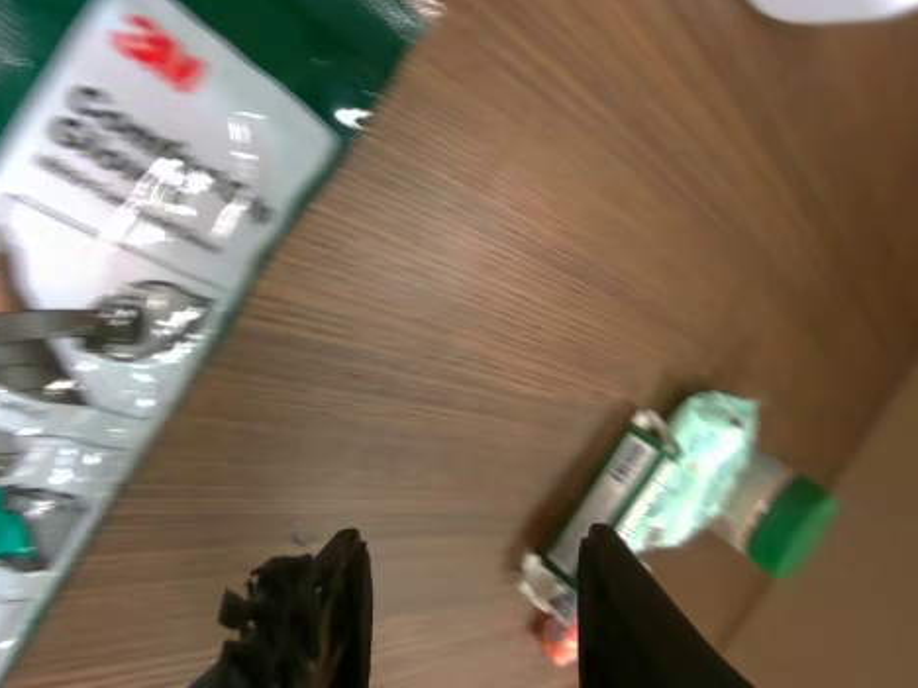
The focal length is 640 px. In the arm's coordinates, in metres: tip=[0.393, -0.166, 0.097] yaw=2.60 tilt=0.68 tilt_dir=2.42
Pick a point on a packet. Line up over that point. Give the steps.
Packet: at (106, 128)
Going straight down, the gripper lands at: (230, 301)
Gap right in the picture: about -0.017 m
Gap up in the picture: about 0.048 m
Picture right, in the arm's axes = (cos(yaw), sin(yaw)) = (cos(2.60), sin(2.60)) = (-0.857, 0.516)
Picture up, in the arm's axes = (-sin(yaw), cos(yaw)) = (-0.516, -0.857)
Move = gap right * picture right + gap up * picture up = -0.017 * (-0.857, 0.516) + 0.048 * (-0.516, -0.857) = (-0.010, -0.050) m
New position = tip + move = (0.393, -0.166) + (-0.010, -0.050) = (0.383, -0.216) m
Length of the move = sqrt((-0.010)^2 + (-0.050)^2) = 0.051 m
Lined up before moving (within 0.02 m)? 0.051 >= 0.02, so no
